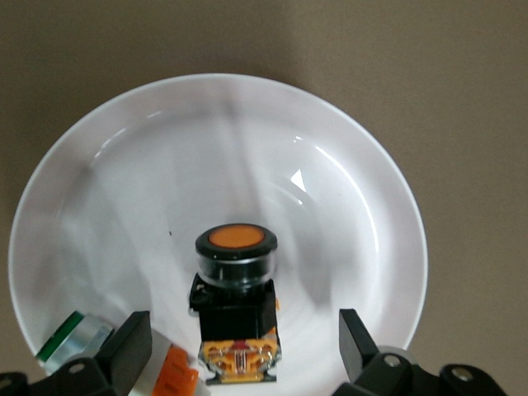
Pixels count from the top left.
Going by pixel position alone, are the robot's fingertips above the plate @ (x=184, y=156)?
no

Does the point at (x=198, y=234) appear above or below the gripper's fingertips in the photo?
above

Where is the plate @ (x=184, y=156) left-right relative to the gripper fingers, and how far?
left by 1.0 inches

